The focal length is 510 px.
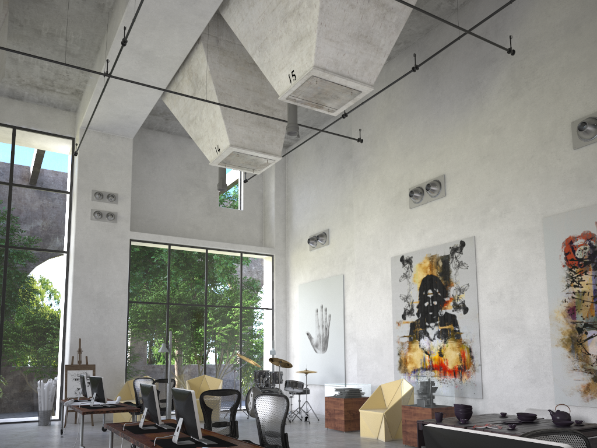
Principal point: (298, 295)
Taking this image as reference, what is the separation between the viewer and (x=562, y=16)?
8382mm

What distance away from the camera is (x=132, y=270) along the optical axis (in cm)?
3364

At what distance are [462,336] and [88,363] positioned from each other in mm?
9307

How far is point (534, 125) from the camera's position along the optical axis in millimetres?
8716

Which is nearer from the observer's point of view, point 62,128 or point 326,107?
point 326,107

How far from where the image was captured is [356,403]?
438 inches

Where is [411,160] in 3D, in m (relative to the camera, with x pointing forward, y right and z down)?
(11.29, 2.49, -2.96)

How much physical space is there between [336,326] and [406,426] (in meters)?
5.19

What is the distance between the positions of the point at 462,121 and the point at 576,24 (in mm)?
2438

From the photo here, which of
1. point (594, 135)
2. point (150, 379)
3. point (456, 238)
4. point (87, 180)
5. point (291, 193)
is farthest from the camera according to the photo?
point (291, 193)

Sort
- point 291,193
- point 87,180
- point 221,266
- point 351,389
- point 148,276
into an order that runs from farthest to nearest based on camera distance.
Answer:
1. point 221,266
2. point 148,276
3. point 351,389
4. point 291,193
5. point 87,180

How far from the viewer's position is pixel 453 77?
34.0 ft

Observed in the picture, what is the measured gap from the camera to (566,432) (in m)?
2.86

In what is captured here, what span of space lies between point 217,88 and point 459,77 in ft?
15.9

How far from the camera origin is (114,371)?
44.6 ft

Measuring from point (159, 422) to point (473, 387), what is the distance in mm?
5922

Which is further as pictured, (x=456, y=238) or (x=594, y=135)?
(x=456, y=238)

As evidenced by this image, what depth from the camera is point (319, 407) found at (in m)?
14.6

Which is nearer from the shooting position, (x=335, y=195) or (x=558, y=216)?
(x=558, y=216)

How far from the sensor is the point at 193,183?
16.2 metres

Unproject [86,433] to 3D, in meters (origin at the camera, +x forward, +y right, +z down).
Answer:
(11.17, -4.62, 3.00)

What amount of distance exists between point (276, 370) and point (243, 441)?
10761 millimetres

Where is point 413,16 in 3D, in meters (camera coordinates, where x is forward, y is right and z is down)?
(10.57, 2.38, -5.75)
